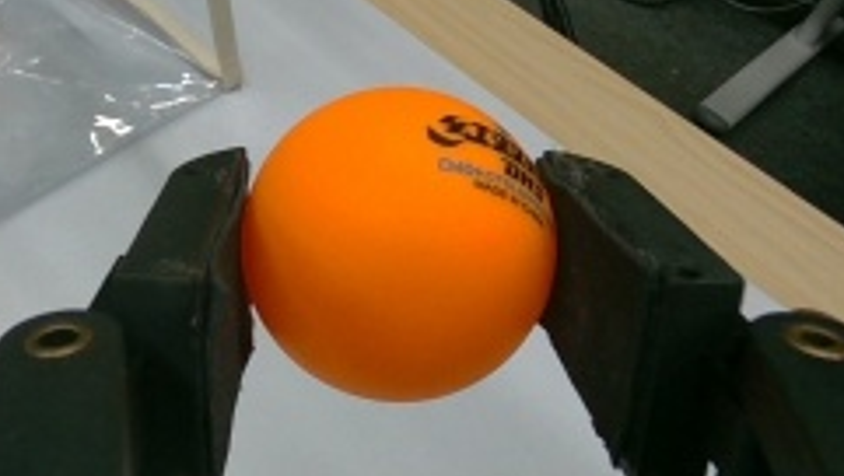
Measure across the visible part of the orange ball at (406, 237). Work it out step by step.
Actual size ≈ 3.5 cm
Edges: (290, 353), (506, 138)
Size in pixels = √((506 - 290)² + (353 - 138)²) = 305 px
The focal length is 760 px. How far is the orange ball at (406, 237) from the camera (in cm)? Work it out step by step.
Distance from the camera = focal length · actual size / size in pixels = 760 · 3.5 / 305 = 8.7 cm
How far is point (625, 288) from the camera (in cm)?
7.5
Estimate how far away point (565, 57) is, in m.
0.464
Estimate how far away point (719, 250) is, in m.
0.378
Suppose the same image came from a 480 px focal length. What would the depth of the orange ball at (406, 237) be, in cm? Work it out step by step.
Distance from the camera = focal length · actual size / size in pixels = 480 · 3.5 / 305 = 5.5 cm
